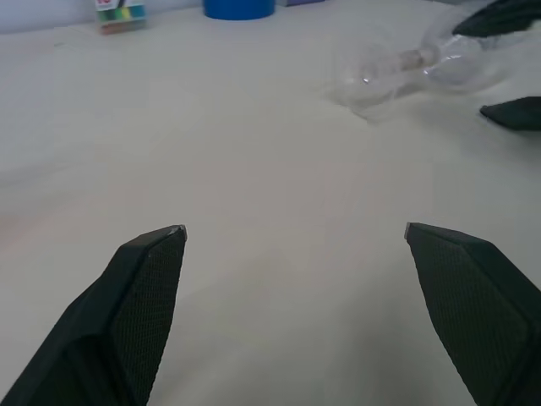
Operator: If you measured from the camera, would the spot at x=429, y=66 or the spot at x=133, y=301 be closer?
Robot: the spot at x=133, y=301
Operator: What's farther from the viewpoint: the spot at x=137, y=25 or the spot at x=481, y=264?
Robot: the spot at x=137, y=25
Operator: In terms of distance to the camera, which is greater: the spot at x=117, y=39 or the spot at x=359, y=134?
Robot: the spot at x=117, y=39
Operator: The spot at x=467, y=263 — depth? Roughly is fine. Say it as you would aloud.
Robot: seventy-two millimetres
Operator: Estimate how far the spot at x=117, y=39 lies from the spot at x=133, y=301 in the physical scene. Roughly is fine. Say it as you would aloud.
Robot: four hundred eighty-six millimetres
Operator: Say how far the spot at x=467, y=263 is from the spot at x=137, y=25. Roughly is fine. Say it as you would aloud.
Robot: five hundred fifty-two millimetres
